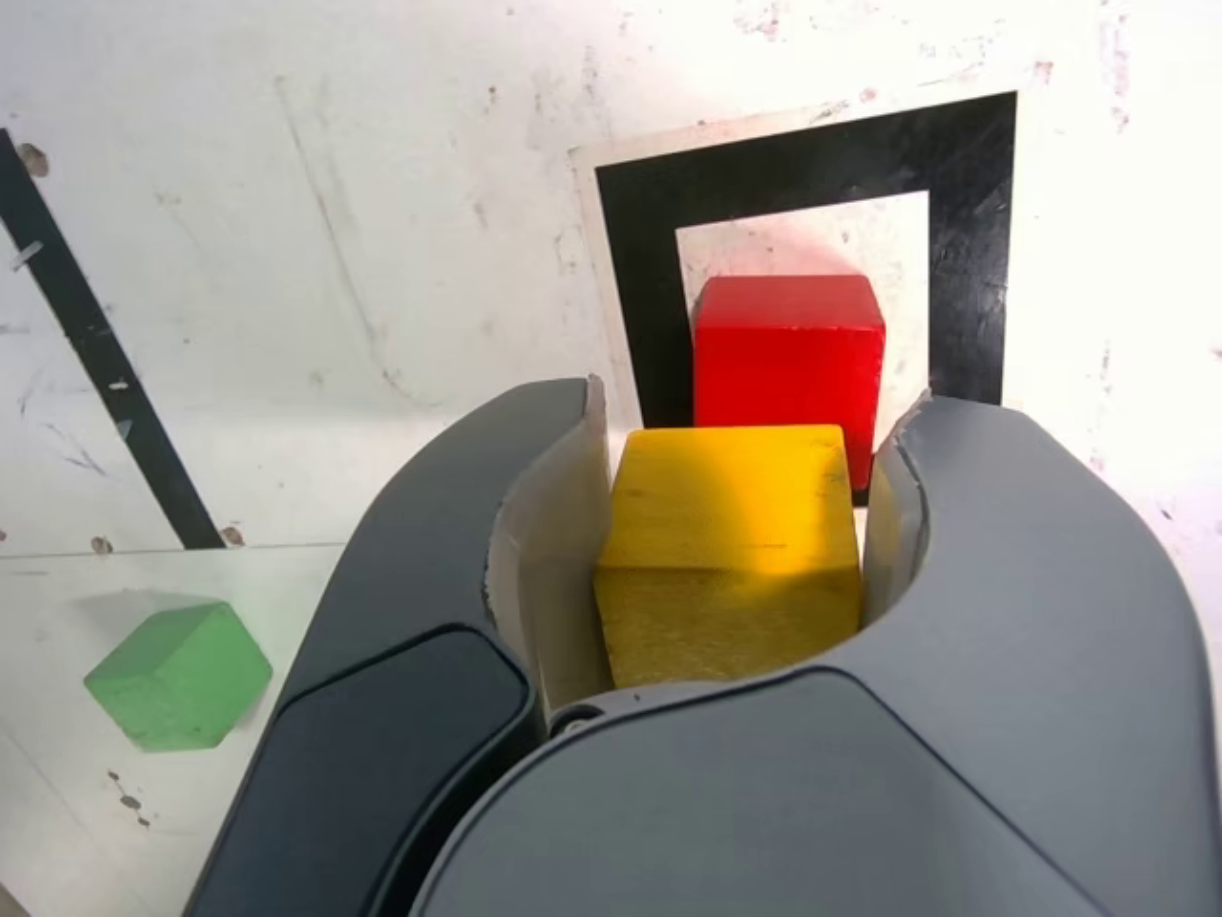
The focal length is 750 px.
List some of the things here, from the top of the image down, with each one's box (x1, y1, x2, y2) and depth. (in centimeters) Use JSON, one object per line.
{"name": "red cube", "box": [695, 275, 886, 491], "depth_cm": 16.2}
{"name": "green cube", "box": [84, 602, 271, 751], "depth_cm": 27.5}

